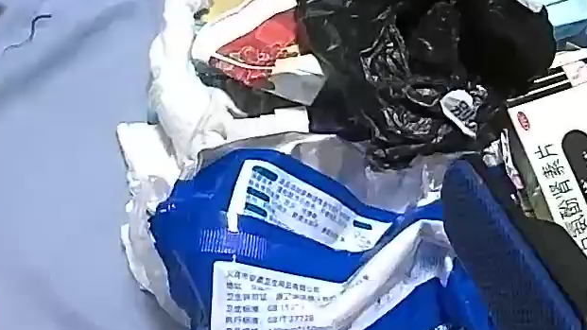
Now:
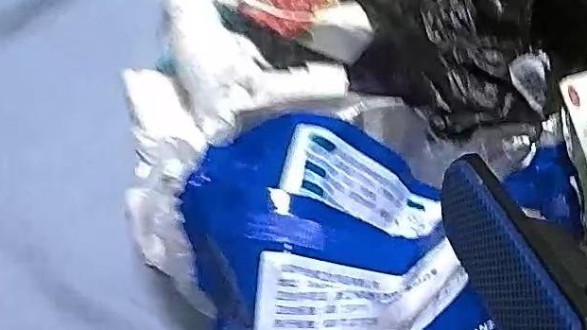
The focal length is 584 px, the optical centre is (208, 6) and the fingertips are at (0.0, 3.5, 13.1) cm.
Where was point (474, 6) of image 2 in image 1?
[407, 49]
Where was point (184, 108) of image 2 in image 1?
[169, 153]
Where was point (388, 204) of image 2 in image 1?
[329, 223]
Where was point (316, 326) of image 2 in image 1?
[260, 322]
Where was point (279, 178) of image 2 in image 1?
[229, 203]
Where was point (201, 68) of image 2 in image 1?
[178, 118]
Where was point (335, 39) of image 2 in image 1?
[292, 85]
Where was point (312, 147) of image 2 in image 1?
[255, 177]
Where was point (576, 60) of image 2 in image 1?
[509, 89]
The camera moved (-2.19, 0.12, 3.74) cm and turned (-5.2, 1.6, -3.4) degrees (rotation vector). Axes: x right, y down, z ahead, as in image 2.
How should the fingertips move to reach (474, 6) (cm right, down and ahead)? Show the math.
Same point in image 1: (407, 49)
Lens distortion: too large to triangulate
Depth ≈ 19.9 cm
Right of the camera ≈ 9.7 cm
Down from the camera ≈ 0.0 cm
Offset = (right, down, depth) − fingertips = (9.7, 0.0, 19.9) − (0.0, 3.5, 13.1) = (9.7, -3.5, 6.8) cm
Between the fingers? no
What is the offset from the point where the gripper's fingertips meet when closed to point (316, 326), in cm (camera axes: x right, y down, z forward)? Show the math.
Same point in image 1: (260, 322)
Lens distortion: too large to triangulate
Depth ≈ 13.3 cm
Right of the camera ≈ 2.8 cm
Down from the camera ≈ 8.3 cm
Offset = (right, down, depth) − fingertips = (2.8, 8.3, 13.3) − (0.0, 3.5, 13.1) = (2.8, 4.8, 0.2) cm
Between the fingers? no
